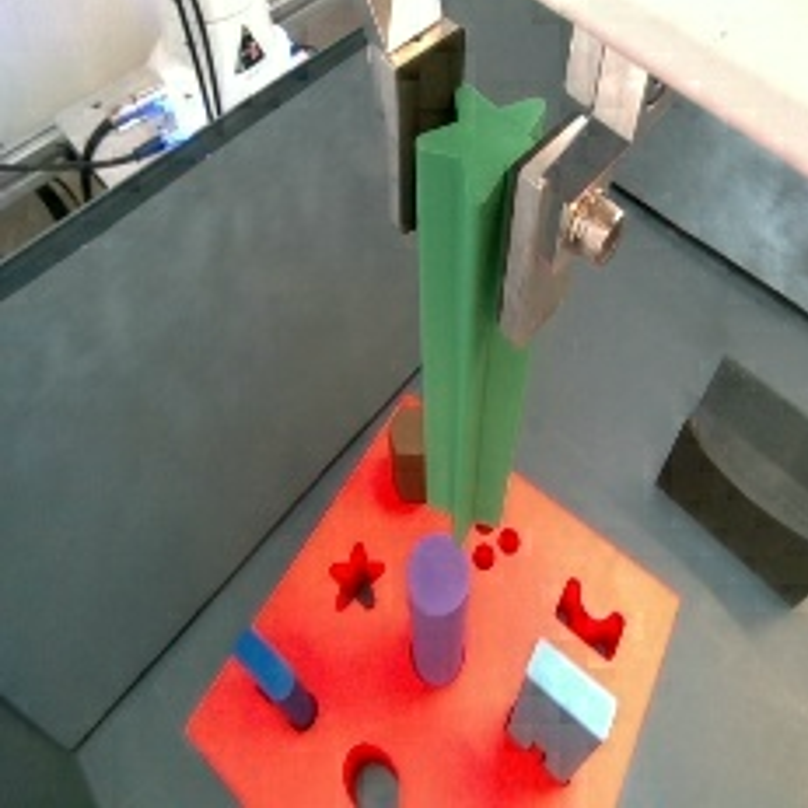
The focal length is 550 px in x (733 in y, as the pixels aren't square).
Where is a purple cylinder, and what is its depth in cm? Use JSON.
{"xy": [435, 571], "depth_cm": 27.5}
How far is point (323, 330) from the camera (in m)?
0.46
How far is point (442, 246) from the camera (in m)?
0.15
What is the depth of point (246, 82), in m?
0.58
